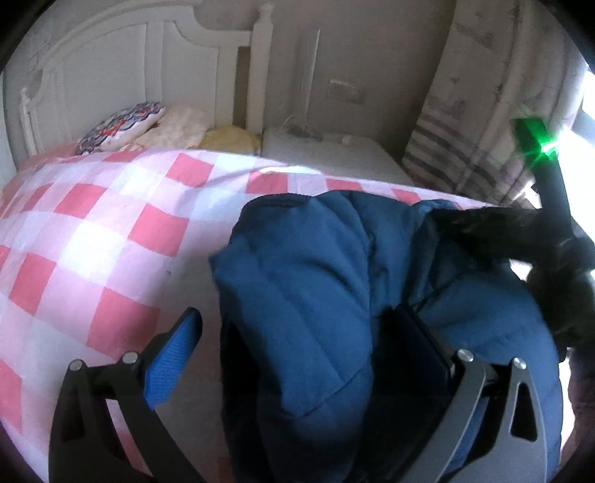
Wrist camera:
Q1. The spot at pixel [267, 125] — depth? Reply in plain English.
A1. Close to 909 millimetres.

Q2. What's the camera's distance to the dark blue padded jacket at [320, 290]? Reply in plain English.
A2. It's about 101 millimetres away.

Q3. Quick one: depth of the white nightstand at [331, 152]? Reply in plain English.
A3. It's roughly 791 millimetres from the lens.

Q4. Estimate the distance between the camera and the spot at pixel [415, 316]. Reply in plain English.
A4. 93 millimetres.

